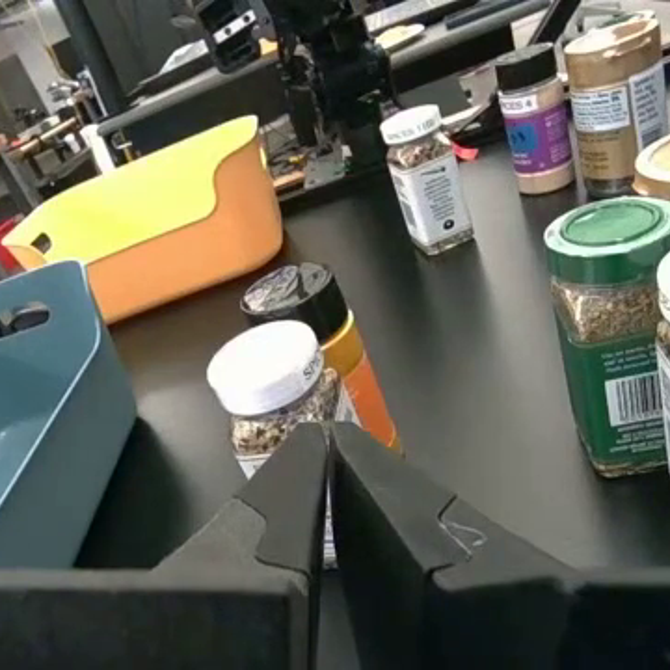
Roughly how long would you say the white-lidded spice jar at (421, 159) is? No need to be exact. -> Roughly 111 millimetres
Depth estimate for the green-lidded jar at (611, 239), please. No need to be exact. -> Roughly 206 millimetres
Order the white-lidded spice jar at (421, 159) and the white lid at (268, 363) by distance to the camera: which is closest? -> The white lid
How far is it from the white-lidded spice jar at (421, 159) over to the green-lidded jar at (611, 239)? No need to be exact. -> Roughly 267 millimetres
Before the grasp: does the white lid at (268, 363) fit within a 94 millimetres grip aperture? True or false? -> True
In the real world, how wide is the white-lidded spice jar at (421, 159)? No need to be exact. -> Roughly 49 millimetres
